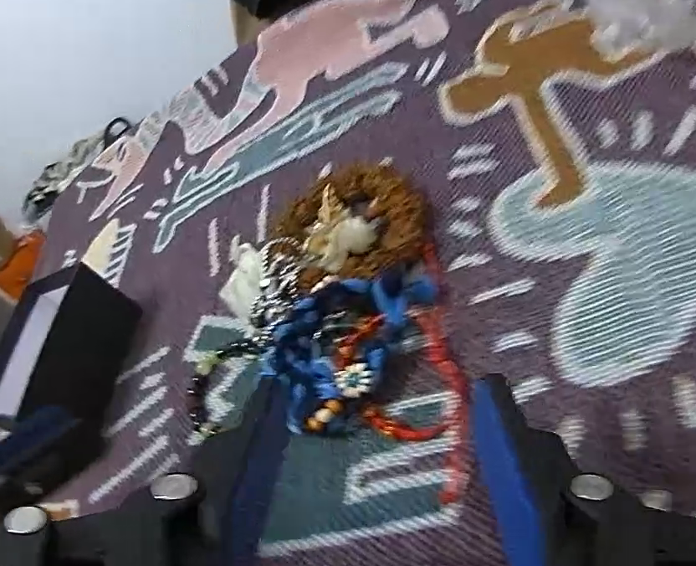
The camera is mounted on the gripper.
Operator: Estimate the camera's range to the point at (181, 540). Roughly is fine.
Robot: 7 cm.
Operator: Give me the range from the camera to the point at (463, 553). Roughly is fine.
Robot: 15 cm.
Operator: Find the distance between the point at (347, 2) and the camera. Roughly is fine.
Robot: 41 cm.
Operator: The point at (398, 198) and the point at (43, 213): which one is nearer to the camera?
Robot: The point at (398, 198).
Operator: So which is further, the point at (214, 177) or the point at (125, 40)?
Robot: The point at (125, 40).
